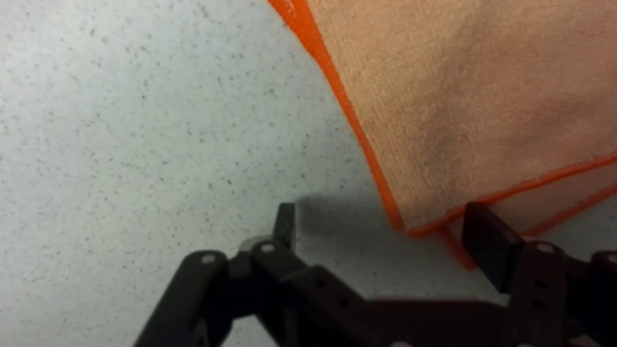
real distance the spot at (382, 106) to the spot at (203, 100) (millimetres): 79
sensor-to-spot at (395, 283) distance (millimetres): 184
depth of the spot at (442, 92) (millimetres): 148
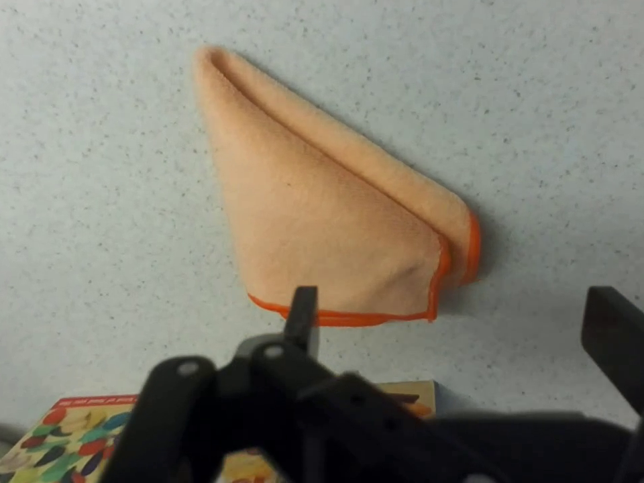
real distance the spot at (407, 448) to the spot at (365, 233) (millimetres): 173
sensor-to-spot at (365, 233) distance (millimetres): 247
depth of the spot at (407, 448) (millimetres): 78
